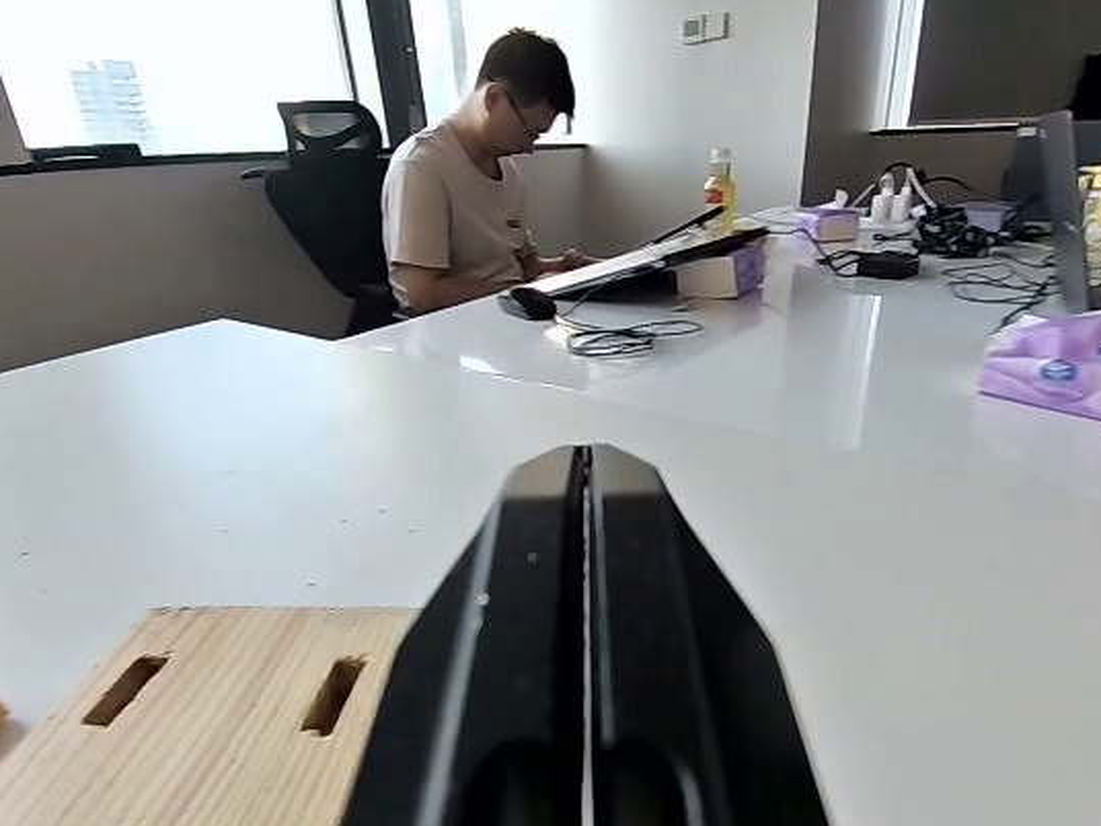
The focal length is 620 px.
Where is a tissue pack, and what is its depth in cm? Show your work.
Position in the image: (1099, 366)
Opposite edges: (1075, 315), (1075, 414)
Size in pixels = 414 − 315 = 99 px
True size ≈ 7.6 cm
Distance from the camera = focal length × true size / size in pixels = 620 × 7.6 / 99 = 47.6 cm
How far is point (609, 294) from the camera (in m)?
0.933
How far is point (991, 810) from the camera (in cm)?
20.6
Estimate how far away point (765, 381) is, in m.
0.585
